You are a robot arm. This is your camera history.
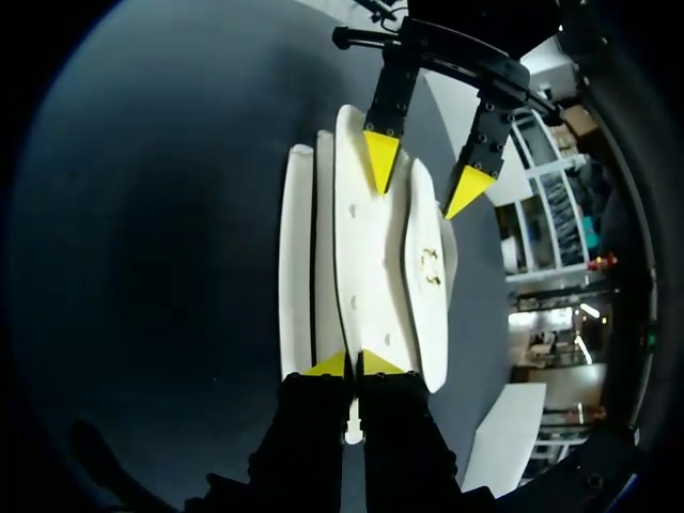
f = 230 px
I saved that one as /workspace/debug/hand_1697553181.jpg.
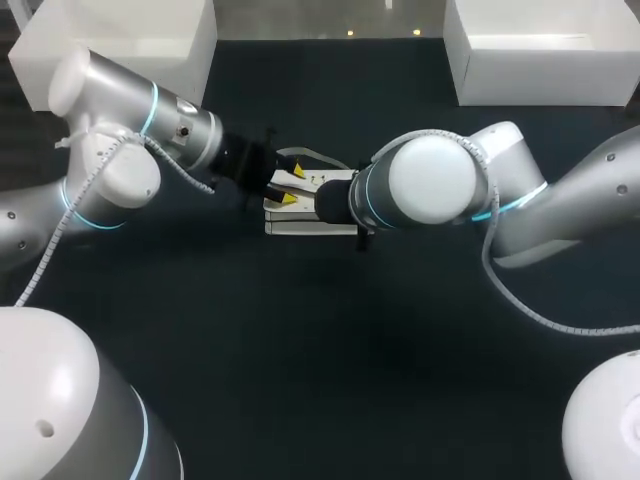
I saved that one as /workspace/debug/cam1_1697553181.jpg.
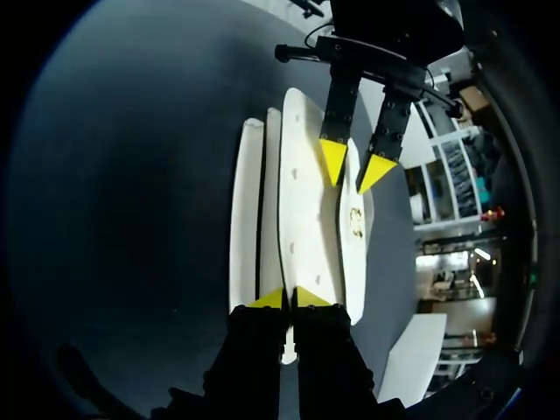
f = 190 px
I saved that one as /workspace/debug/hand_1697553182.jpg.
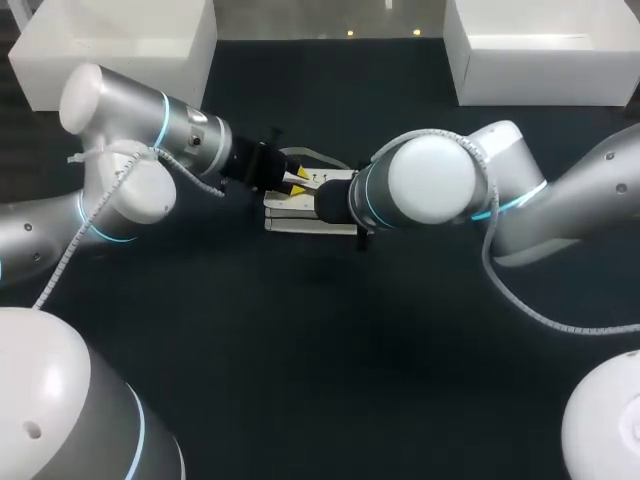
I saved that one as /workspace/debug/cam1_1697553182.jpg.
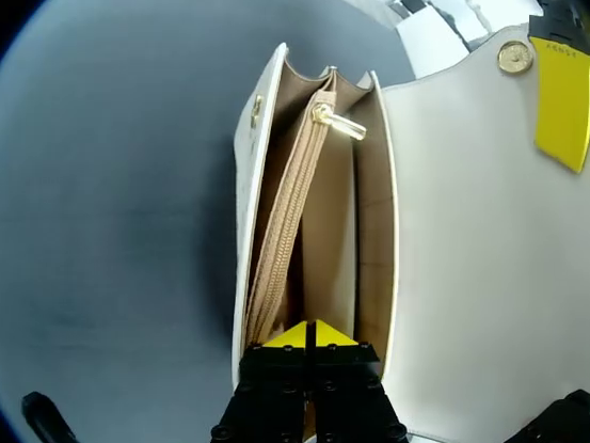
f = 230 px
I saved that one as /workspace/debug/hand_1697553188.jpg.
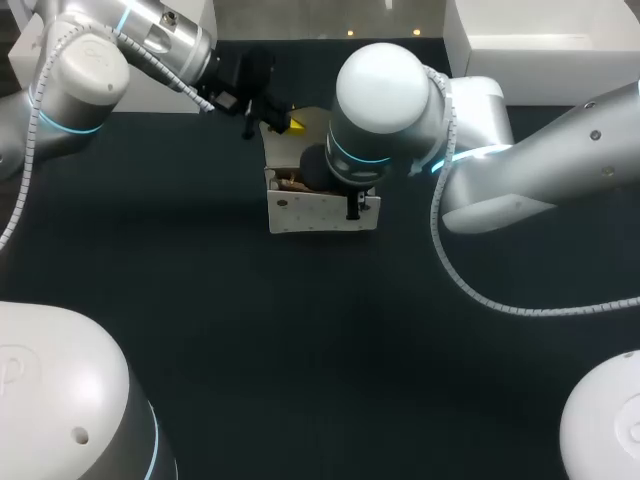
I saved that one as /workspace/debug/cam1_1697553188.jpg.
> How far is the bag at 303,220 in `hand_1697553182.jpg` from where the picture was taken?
The depth is 4.8 inches.
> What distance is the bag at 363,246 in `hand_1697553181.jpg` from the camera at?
Close to 4.8 inches.
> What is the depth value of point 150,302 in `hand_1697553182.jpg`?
That's 3.6 inches.
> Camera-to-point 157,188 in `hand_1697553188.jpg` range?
I'd estimate 5.9 inches.
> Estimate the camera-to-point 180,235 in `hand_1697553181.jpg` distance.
4.0 inches.
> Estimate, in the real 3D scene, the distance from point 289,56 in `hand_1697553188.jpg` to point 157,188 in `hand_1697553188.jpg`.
8.5 inches
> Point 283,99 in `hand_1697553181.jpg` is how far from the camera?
About 6.3 inches.
